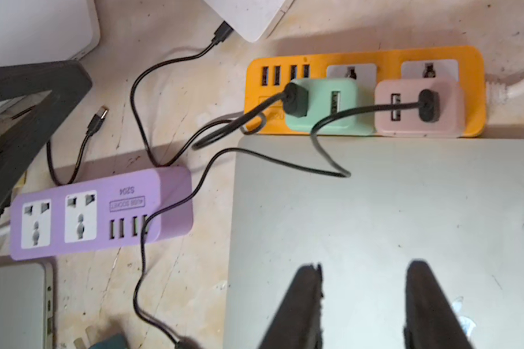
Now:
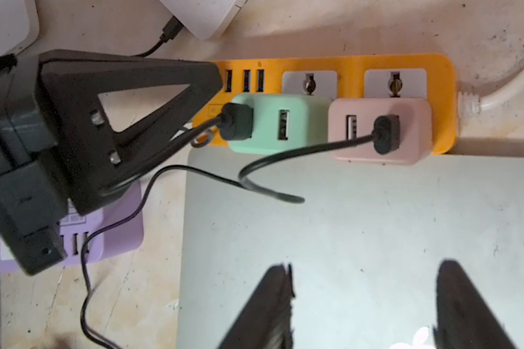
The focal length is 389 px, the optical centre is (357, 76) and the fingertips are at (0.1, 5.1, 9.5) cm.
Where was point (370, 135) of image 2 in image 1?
[416, 102]
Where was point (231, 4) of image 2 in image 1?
[277, 9]
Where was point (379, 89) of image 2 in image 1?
[415, 78]
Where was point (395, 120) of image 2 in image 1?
[436, 94]
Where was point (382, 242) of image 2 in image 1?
[418, 219]
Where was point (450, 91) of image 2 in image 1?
[480, 79]
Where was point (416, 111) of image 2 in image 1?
[453, 89]
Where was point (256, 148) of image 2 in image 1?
[310, 125]
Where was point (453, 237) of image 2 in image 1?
[483, 213]
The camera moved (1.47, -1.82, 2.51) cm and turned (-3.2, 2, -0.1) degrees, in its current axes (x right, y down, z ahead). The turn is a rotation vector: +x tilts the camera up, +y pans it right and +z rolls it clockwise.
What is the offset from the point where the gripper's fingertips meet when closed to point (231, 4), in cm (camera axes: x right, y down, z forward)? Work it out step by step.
Same point in image 1: (277, 9)
Lens distortion: small
Corrected for the turn = (277, 9) rotated by (3.2, -2, 0.1) degrees = (262, -14)
Shift in x = 262 - 231 = 31 px
Pixels from centre = 262 - 357 = -95 px
Depth = (focal length * move right - pixels from centre * move ahead) / shift = (389 * 1.47 - (-95) * 2.51) / 31 = (571.83 - (-238.45)) / 31 = 810.28 / 31 = 26.1 cm
Right of the camera ≈ -8.5 cm
Down from the camera ≈ -4.5 cm
From the fingertips = (right, down, depth) - fingertips = (-8.5, -4.5, 26.1) - (0.1, 5.1, 9.5) = (-8.6, -9.6, 16.6) cm
Would the fingertips close on that exact spot? no
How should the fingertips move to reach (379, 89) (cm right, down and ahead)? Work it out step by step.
Same point in image 1: (415, 78)
Lens distortion: small
Corrected for the turn = (415, 78) rotated by (3.2, -2, 0.1) degrees = (401, 56)
Shift in y = 56 - 89 = -33 px
Pixels from centre = 56 - 76 = -20 px
Depth = (focal length * move down - pixels from centre * move ahead) / shift = (389 * (-1.82) - (-20) * 2.51) / (-33) = (-707.98 - (-50.2)) / (-33) = -657.78 / (-33) = 19.9 cm
Right of the camera = (x - centre x) * depth / focal length = (379 - 357) * 19.9 / 389 = 1.1 cm
Down from the camera = (y - centre y) * depth / focal length = (89 - 76) * 19.9 / 389 = 0.7 cm
From the fingertips = (right, down, depth) - fingertips = (1.1, 0.7, 19.9) - (0.1, 5.1, 9.5) = (1.0, -4.4, 10.4) cm
Would the fingertips close on that exact spot? no
